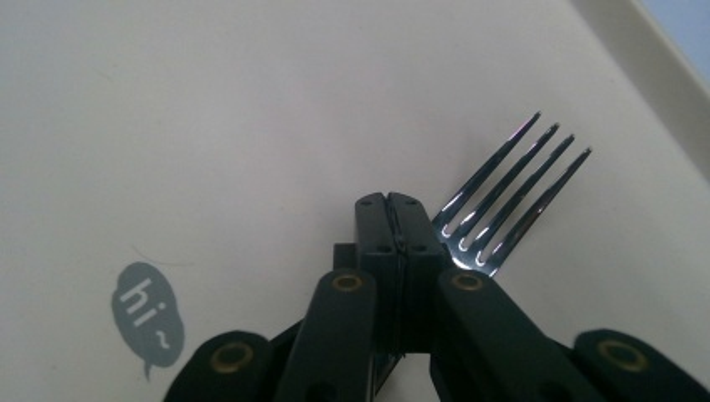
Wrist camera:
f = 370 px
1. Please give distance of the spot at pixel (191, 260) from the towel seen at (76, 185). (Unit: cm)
I'd need a view that shows the towel, and this one doesn't.
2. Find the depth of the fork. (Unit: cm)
11.7 centimeters
